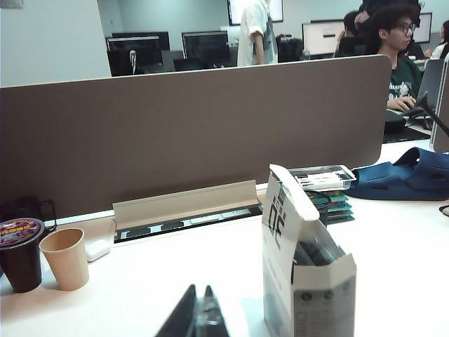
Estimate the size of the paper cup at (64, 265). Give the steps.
Actual size ≈ 10.9 cm
Endpoints: (60, 230), (67, 290)
Apparent size = √((67 - 60)² + (290 - 230)²) = 60 px
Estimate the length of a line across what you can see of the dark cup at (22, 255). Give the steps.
Actual size ≈ 13.3 cm
Endpoints: (22, 218), (22, 292)
Apparent size = 292 - 218 = 74 px
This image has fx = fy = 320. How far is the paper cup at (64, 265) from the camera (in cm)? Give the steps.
Depth = focal length × actual size / apparent size = 320 × 10.9 / 60 = 58.1 cm
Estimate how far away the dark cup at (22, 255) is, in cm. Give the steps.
Depth = focal length × actual size / apparent size = 320 × 13.3 / 74 = 57.5 cm
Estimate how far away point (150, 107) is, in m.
0.750
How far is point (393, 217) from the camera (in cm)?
74.2
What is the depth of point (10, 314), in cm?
53.0
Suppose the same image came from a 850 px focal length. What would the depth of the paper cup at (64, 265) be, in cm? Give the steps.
Depth = focal length × actual size / apparent size = 850 × 10.9 / 60 = 154.4 cm
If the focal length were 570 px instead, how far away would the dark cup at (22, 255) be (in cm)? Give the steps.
Depth = focal length × actual size / apparent size = 570 × 13.3 / 74 = 102.4 cm
